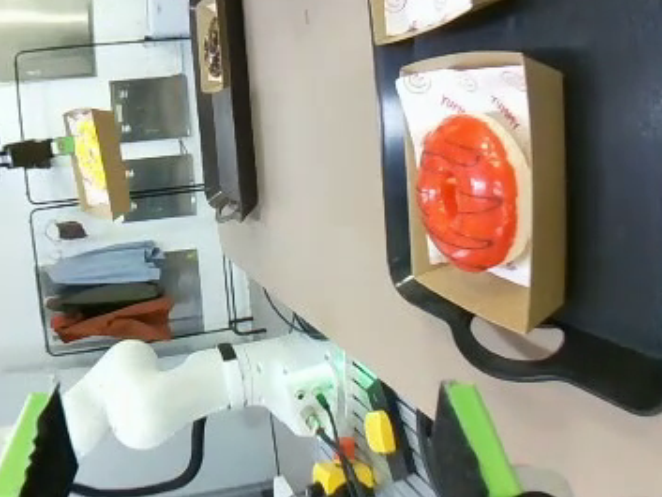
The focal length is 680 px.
In the actual world, the spot at pixel (150, 284) is how far from the spot at pixel (164, 424), in feet? The distance of the spot at pixel (150, 284) from the spot at pixel (164, 424) is about 11.0 ft.
In the actual world, the spot at pixel (595, 402) is how far from the spot at pixel (109, 284), in feet? The distance of the spot at pixel (595, 402) from the spot at pixel (109, 284) is about 13.7 ft.
In the actual world, the spot at pixel (92, 424) is how far from the spot at pixel (34, 351), in feet? The distance of the spot at pixel (92, 424) from the spot at pixel (34, 351) is about 11.5 ft.
At what distance from the camera does the spot at pixel (150, 284) appear, in feet? The camera is separated from the spot at pixel (150, 284) by 14.1 ft.
